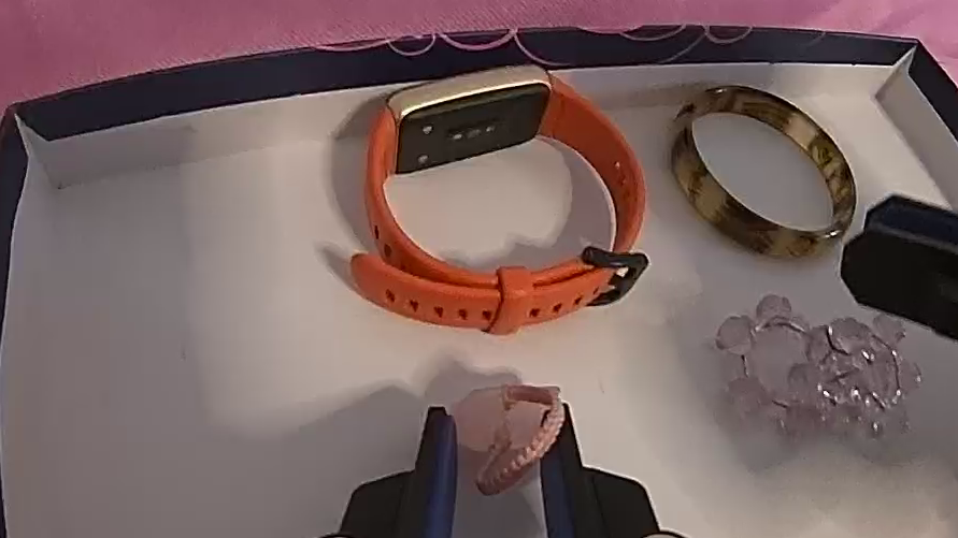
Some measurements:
width across the orange watch at (x=467, y=116)	6 centimeters.
the orange watch at (x=467, y=116) depth estimate	16 centimeters.
